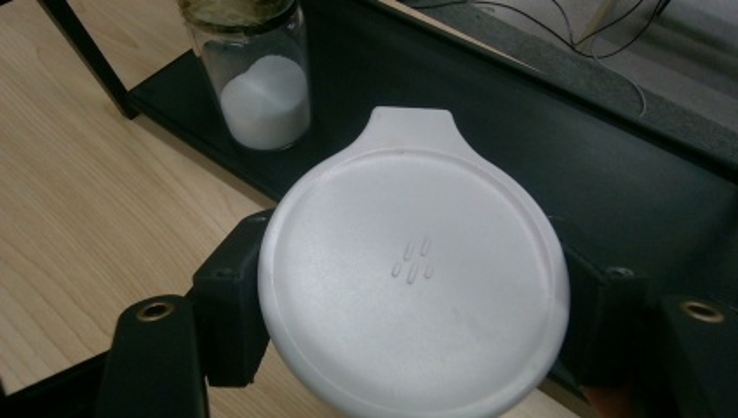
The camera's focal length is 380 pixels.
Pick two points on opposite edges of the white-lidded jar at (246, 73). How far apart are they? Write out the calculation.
Real span ≈ 5.3 cm
Edges: (207, 76), (307, 70)
Apparent span = √((307 - 207)² + (76 - 70)²) = 100 px
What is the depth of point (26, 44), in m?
0.298
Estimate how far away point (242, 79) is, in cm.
19.1
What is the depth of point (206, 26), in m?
0.166
